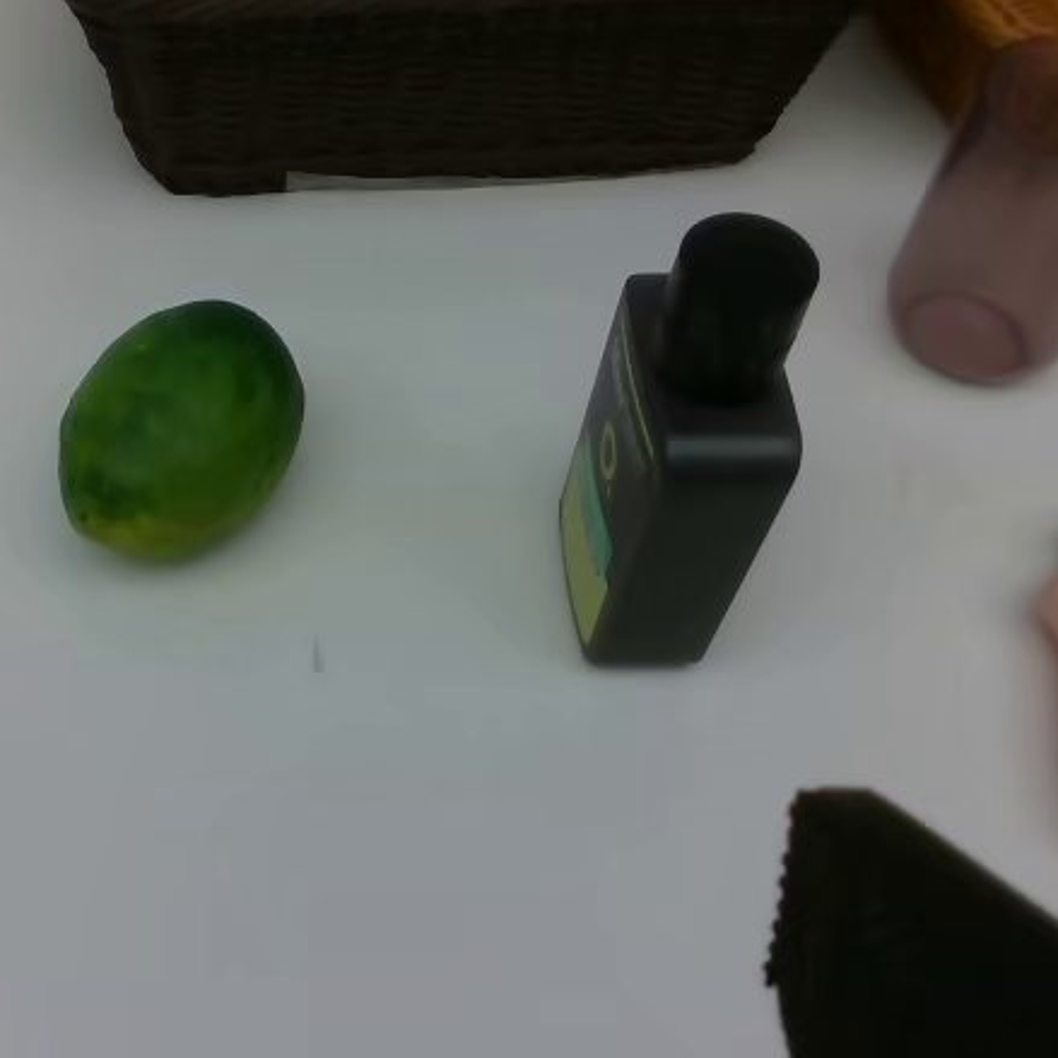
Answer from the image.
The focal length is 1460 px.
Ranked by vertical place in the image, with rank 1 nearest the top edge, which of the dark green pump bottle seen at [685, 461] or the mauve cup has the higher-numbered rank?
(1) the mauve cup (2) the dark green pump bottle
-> (2)
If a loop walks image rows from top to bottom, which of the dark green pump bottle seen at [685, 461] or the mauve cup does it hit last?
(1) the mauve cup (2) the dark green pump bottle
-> (2)
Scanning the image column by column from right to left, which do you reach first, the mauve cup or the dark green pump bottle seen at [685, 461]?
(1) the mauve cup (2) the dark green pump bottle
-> (1)
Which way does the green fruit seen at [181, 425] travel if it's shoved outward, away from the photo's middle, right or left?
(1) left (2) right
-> (1)
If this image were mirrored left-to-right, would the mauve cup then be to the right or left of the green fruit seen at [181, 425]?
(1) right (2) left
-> (2)
